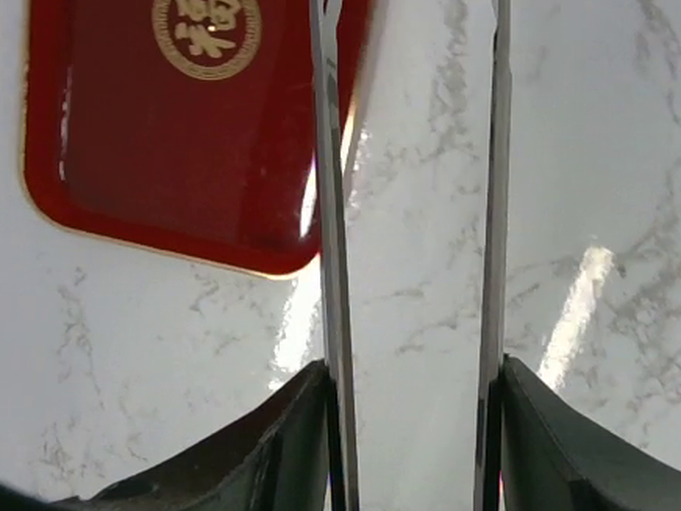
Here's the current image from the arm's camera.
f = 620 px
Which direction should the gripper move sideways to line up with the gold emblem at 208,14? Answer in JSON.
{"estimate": "left"}
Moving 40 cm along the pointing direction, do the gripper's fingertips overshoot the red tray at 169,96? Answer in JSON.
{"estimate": true}
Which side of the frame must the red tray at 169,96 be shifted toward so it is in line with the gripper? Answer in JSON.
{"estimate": "right"}
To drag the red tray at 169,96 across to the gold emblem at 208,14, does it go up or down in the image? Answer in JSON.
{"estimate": "up"}
